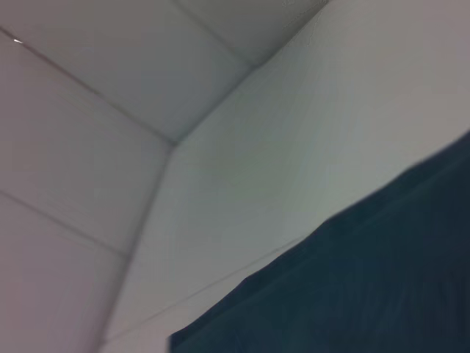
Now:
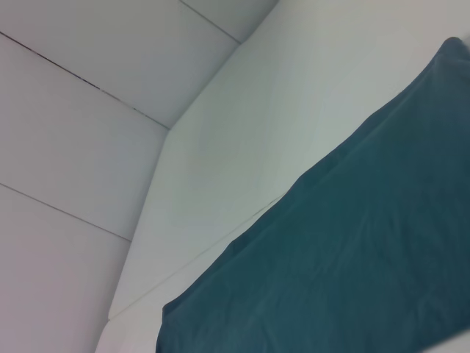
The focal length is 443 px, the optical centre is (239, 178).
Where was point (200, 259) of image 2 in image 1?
[207, 292]
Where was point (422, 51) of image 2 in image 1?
out of view
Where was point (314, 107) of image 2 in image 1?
[340, 145]
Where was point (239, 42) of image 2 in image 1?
[255, 65]
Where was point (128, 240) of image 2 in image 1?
[127, 258]
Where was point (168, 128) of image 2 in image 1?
[174, 143]
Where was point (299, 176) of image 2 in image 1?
[323, 218]
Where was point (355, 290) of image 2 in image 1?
out of view
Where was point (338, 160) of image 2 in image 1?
[369, 208]
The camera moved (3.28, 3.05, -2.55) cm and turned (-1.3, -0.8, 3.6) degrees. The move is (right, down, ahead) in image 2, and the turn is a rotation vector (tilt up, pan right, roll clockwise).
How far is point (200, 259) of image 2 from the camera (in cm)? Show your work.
Same point in image 1: (207, 292)
Lens distortion: small
Corrected for the turn = (207, 292) rotated by (1.3, 0.8, -3.6) degrees = (220, 283)
Shift in y = 283 − 259 = 24 px
Pixels from centre = 283 − 178 = 105 px
Depth = (focal length × move down − pixels from centre × move ahead) ÷ shift = (443 × 3.05 − 105 × (-2.55)) ÷ 24 = (1351.15 − (-267.75)) ÷ 24 = 1618.9 ÷ 24 = 67.5 cm
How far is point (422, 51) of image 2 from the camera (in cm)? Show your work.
Same point in image 1: out of view, so can't triangulate
Estimated depth ≈ 44.6 cm
